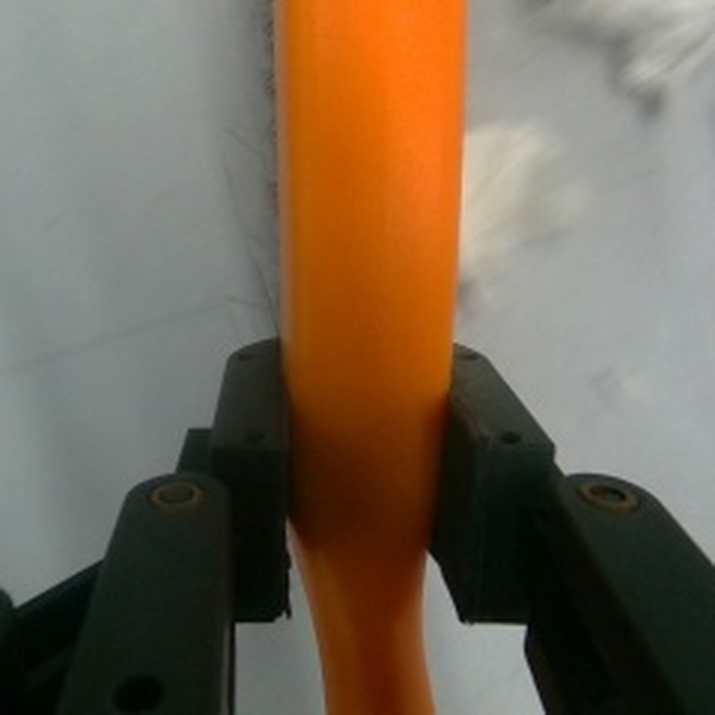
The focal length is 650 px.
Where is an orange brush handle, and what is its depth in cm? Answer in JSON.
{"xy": [370, 52], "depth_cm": 7.3}
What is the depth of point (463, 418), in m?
0.08
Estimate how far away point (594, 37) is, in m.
0.14
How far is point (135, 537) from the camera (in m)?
0.06
